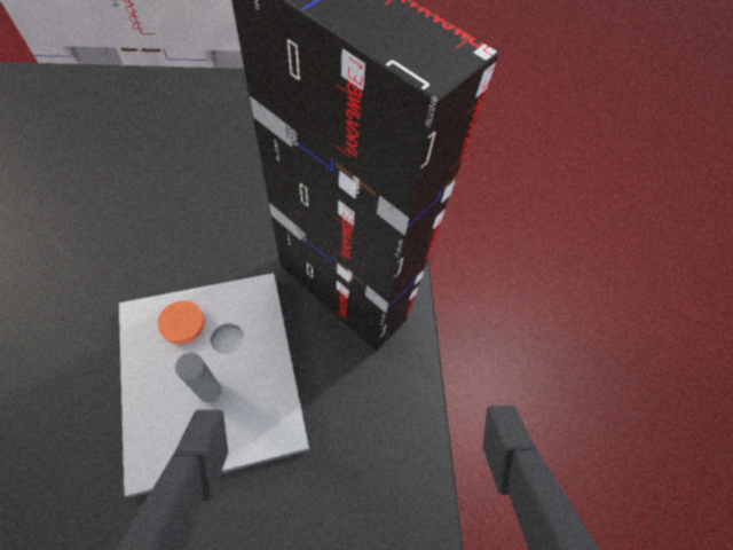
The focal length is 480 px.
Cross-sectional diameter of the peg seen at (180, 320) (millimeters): 35 millimeters
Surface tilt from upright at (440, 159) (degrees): 0°
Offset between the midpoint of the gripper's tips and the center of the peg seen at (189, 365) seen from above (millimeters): 123 millimeters
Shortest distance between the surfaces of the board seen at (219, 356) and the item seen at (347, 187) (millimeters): 12 millimeters
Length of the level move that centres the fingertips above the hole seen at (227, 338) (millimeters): 147 millimeters
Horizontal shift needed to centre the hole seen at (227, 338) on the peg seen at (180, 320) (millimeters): 39 millimeters
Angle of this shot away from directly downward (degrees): 29°
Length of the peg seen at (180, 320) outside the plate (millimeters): 7 millimeters
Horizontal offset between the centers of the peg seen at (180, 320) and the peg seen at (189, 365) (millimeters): 61 millimeters
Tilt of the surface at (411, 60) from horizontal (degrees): 0°
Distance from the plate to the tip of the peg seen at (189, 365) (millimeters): 60 millimeters
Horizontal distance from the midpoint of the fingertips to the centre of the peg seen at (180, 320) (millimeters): 181 millimeters
